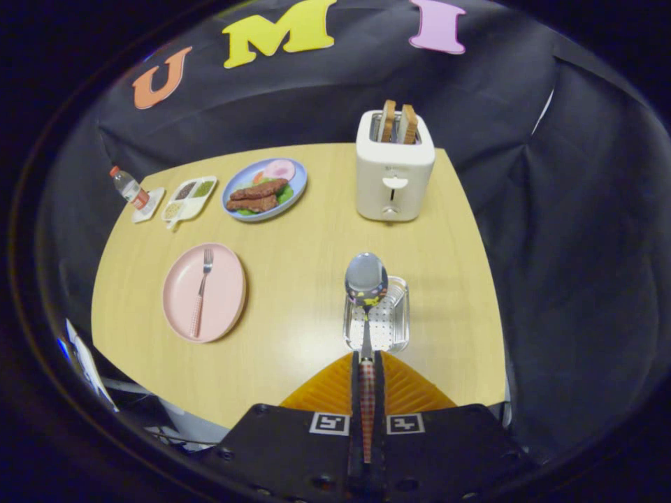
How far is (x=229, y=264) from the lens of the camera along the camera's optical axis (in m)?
0.394

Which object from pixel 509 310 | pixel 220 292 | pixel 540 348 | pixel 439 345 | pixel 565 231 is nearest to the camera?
pixel 439 345

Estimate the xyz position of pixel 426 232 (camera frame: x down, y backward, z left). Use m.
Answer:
(-0.044, -0.410, -0.175)

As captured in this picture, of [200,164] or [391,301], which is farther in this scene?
[200,164]

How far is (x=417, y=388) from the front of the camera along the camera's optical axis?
8.0cm

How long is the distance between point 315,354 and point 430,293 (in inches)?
8.39

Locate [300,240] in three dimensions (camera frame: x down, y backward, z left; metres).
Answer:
(-0.023, -0.423, 0.067)

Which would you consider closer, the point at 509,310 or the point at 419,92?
the point at 419,92

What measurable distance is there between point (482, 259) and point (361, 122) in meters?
0.379

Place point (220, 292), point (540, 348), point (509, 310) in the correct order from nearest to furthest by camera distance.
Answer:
1. point (220, 292)
2. point (540, 348)
3. point (509, 310)

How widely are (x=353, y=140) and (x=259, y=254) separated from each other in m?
0.543

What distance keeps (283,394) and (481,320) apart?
345 mm

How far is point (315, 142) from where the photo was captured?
68.7 cm

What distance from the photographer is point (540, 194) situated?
0.500 meters

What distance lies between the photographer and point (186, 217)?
46.7 cm

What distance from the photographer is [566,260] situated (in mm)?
411

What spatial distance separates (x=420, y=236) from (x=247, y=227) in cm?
35.3

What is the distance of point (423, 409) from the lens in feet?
0.208

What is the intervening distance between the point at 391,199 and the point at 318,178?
0.220 metres

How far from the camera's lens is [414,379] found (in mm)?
89

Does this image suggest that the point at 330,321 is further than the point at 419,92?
No

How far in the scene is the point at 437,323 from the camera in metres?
0.306

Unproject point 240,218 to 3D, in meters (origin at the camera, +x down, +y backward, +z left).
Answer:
(-0.078, -0.432, 0.200)
